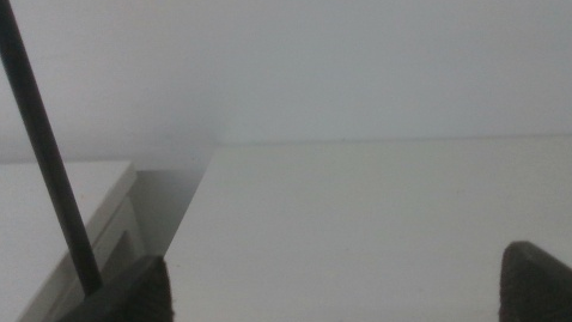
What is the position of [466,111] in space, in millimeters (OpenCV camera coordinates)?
(214, -58, 631)

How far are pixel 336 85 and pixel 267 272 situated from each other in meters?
0.25

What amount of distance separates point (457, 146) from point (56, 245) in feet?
1.46

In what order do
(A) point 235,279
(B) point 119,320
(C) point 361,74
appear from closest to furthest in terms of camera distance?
(B) point 119,320 < (A) point 235,279 < (C) point 361,74

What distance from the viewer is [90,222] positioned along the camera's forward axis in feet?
1.92

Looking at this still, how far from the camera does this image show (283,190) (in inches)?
23.43

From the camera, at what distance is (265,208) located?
56.8 centimetres

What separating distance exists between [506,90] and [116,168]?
1.556 ft

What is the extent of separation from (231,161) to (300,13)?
19.9cm

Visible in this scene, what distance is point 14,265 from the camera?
0.52 metres

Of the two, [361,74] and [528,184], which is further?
[361,74]

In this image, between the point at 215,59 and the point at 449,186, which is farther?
the point at 215,59

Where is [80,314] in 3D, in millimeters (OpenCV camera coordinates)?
(-34, 25, 93)

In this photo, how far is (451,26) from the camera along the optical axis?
584mm

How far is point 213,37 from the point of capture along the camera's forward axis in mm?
623

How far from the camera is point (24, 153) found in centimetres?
72.9

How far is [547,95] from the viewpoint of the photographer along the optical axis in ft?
2.00

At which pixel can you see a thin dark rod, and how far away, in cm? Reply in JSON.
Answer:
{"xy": [32, 114], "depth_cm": 43.3}
